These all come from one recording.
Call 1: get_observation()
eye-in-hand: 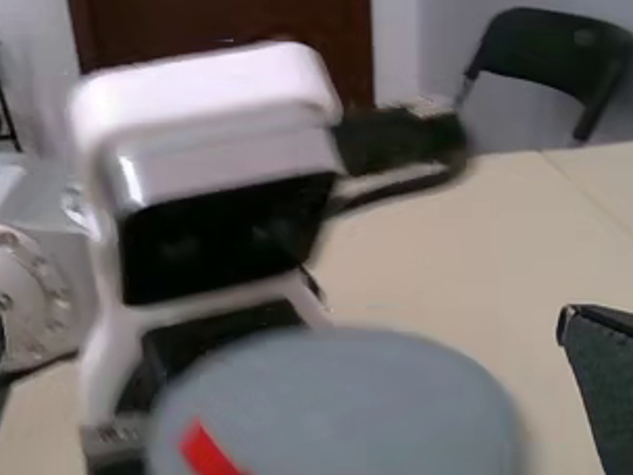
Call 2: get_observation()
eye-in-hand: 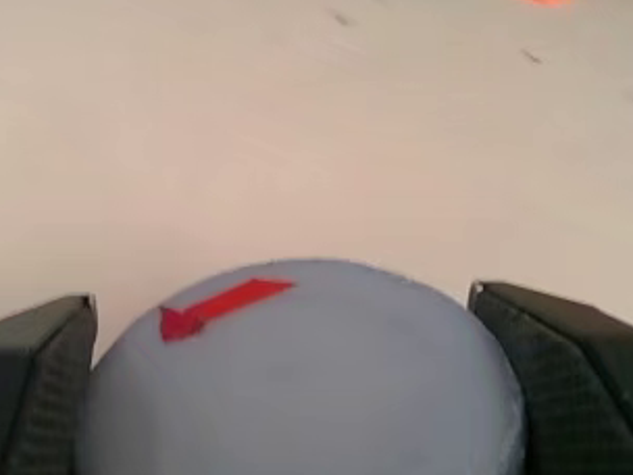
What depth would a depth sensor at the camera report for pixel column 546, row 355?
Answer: I'd say 8.2 cm.
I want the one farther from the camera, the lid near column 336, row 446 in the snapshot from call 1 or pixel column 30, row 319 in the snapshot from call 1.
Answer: Looks like pixel column 30, row 319 in the snapshot from call 1.
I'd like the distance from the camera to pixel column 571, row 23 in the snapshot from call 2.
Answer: 33.7 cm.
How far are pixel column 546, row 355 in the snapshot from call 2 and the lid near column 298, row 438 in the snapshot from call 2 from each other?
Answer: About 2.6 cm.
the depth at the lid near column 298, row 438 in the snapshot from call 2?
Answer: About 7.7 cm from the camera.
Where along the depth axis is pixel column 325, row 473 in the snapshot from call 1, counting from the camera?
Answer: That's 8.9 cm.
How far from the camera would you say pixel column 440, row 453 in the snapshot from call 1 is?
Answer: Around 9.2 cm.
